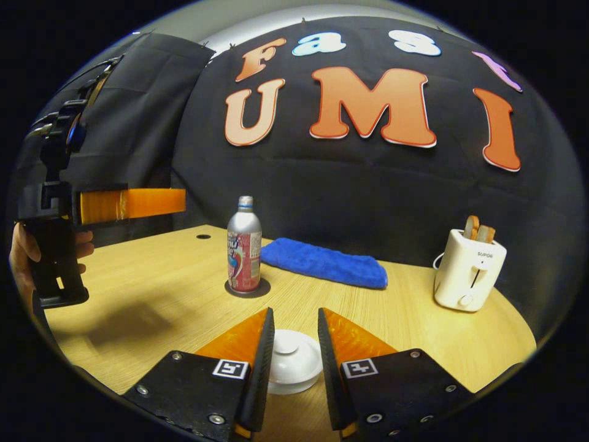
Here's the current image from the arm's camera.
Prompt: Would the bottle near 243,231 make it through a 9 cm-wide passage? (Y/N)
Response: Y

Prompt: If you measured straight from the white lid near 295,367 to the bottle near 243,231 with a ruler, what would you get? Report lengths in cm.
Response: About 24.6 cm

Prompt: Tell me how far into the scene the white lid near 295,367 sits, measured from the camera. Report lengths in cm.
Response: About 12.7 cm

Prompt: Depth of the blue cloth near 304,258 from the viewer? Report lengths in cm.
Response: About 51.1 cm

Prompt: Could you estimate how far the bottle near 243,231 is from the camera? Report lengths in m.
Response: About 0.319 m

